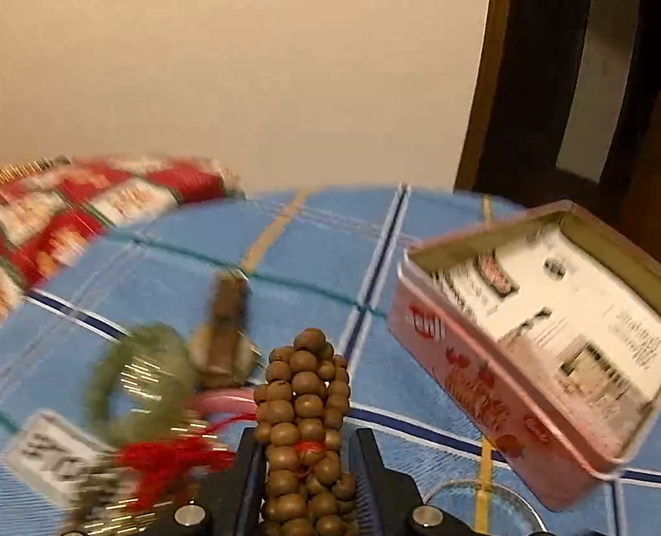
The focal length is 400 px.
Q: Tell me how much more distant the point at [567, 126] is than the point at [249, 412].
A: 232.0cm
Q: Work out how far the point at [53, 352] is from the point at [567, 126].
A: 324.0cm
Q: How distant is the point at [249, 412] from the point at [165, 389]?
A: 4.2cm
Q: Depth estimate for the point at [353, 150], please.
A: 130.2cm
Q: I want to know how far the point at [264, 131] is from the camera.
A: 129.8cm
